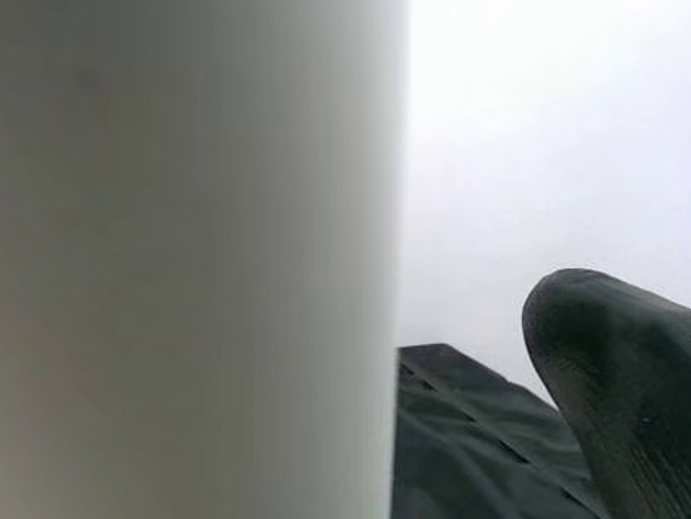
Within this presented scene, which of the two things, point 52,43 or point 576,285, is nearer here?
point 52,43

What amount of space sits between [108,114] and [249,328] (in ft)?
0.063

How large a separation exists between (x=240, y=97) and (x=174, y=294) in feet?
0.064

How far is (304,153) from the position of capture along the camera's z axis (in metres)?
0.063

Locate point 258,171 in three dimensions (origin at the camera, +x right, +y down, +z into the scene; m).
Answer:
(-0.007, -0.007, 0.048)

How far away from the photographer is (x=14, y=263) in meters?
0.042

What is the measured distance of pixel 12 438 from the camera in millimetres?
45

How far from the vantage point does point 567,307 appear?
0.090 meters

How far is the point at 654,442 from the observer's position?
71 millimetres

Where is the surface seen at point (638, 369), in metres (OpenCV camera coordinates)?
(0.036, 0.013, 0.076)

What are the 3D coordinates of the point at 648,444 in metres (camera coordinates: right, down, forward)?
(0.035, 0.021, 0.072)

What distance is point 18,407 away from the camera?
0.145 feet

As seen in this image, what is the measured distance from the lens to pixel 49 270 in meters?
0.042

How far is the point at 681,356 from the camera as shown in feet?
0.235

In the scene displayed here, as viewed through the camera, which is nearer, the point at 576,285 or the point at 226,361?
the point at 226,361

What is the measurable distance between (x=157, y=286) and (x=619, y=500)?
64mm

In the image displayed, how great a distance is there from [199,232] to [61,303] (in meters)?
0.011

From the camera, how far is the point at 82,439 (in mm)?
45
